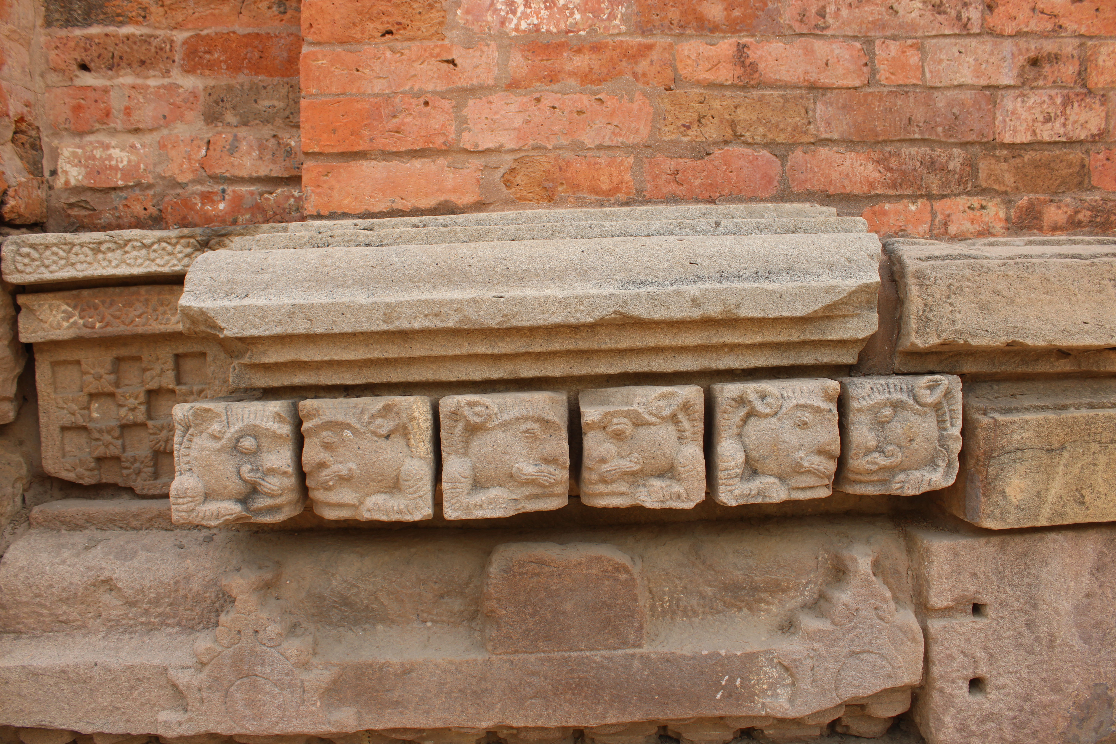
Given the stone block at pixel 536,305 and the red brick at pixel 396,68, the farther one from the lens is the red brick.
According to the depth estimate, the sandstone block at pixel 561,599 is 84.7 centimetres from the camera.
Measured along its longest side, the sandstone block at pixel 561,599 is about 19.4 centimetres.
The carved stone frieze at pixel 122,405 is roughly 27.6 centimetres across.
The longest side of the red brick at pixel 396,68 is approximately 25.5 centimetres.
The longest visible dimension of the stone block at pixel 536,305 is 74.3 centimetres.
